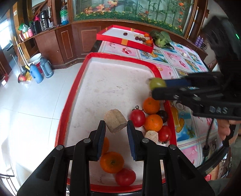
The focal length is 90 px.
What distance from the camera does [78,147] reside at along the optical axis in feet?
0.216

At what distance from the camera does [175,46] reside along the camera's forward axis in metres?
0.488

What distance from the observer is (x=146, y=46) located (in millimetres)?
331

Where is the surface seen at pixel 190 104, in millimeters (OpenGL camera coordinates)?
(74, -6, -69)

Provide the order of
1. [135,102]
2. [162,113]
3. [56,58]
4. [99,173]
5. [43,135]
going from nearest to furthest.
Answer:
1. [99,173]
2. [162,113]
3. [135,102]
4. [43,135]
5. [56,58]

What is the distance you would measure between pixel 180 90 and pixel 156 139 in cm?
9.0

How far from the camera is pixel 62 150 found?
0.060 m

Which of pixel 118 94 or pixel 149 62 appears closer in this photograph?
pixel 118 94

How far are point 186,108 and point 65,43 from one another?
1.512 metres

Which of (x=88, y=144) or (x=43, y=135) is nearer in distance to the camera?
(x=88, y=144)

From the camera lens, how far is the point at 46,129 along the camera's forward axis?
801 mm

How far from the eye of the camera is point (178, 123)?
18.5 centimetres

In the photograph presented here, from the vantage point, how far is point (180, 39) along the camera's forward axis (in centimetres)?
99.9

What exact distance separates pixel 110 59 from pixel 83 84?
0.360 ft

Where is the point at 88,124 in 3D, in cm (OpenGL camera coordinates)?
(-4.9, -4.6, -15.9)

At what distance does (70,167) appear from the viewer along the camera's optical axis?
0.328ft

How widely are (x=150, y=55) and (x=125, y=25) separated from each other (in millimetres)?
1004
